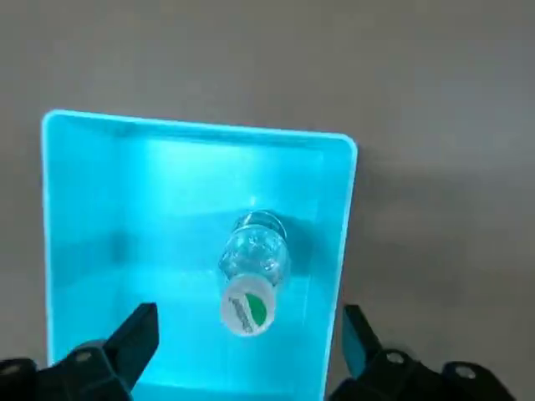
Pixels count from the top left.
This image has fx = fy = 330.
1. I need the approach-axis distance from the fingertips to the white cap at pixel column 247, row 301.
23 millimetres
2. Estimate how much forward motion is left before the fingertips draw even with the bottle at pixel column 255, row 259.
75 millimetres
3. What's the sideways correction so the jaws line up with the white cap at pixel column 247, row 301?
4 millimetres to the left
